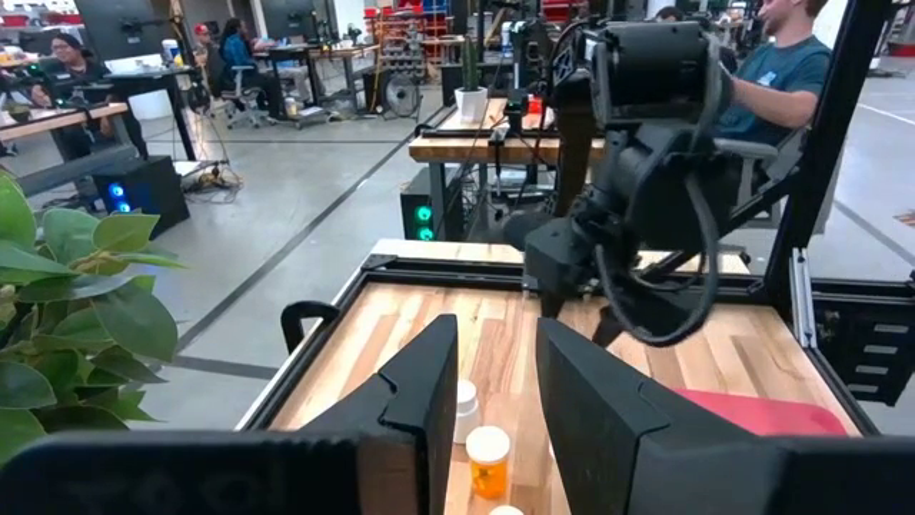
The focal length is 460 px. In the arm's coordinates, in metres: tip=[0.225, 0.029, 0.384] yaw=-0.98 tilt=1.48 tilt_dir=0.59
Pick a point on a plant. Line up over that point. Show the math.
Plant: at (83, 316)
Spot straight below the gripper: below the image
Error right in the image ≈ -0.173 m
Error up in the image ≈ 0.075 m
Image right, in the arm's axes = (cos(yaw), sin(yaw)) = (cos(-0.98), sin(-0.98)) = (0.557, -0.830)
Image up, in the arm's axes = (-sin(yaw), cos(yaw)) = (0.830, 0.557)
Move = error right · image right + error up · image up = -0.173 · (0.557, -0.830) + 0.075 · (0.830, 0.557) = (-0.034, 0.185) m
New position = tip + move = (0.225, 0.029) + (-0.034, 0.185) = (0.191, 0.214) m
Length of the move = √((-0.034)² + 0.185²) = 0.188 m
Lined up before moving (within 0.02 m)? 0.188 ≥ 0.02, so no
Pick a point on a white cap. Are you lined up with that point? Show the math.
White cap: at (488, 438)
Spot straight below the gripper: below the image
Error right in the image ≈ 0.001 m
Error up in the image ≈ 0.273 m
Image right, in the arm's axes = (cos(yaw), sin(yaw)) = (cos(-0.98), sin(-0.98)) = (0.557, -0.830)
Image up, in the arm's axes = (-sin(yaw), cos(yaw)) = (0.830, 0.557)
Move = error right · image right + error up · image up = 0.001 · (0.557, -0.830) + 0.273 · (0.830, 0.557) = (0.227, 0.151) m
New position = tip + move = (0.225, 0.029) + (0.227, 0.151) = (0.452, 0.180) m
Length of the move = √(0.227² + 0.151²) = 0.273 m
Lined up (within 0.02 m)? 0.273 ≥ 0.02, so no
